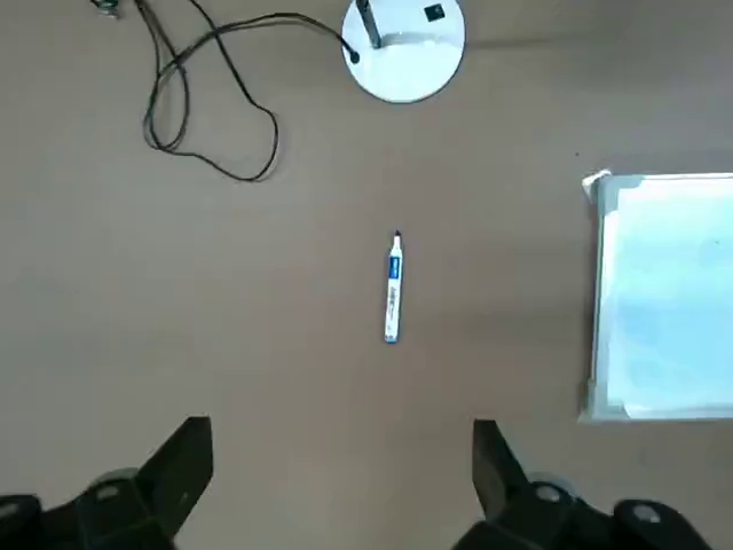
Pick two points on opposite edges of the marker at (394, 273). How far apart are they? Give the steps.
Actual size ~ 13.7 cm
Edges: (391, 343), (397, 232)
Apparent size = sqrt((397 - 391)**2 + (343 - 232)**2) = 111 px
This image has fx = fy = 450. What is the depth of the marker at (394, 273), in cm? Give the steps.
Distance from the camera = focal length * actual size / apparent size = 450 * 13.7 / 111 = 55.5 cm
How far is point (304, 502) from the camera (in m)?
0.589
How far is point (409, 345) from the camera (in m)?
0.557
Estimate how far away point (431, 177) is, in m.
0.530
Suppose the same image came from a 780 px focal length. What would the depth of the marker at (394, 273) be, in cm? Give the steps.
Distance from the camera = focal length * actual size / apparent size = 780 * 13.7 / 111 = 96.3 cm
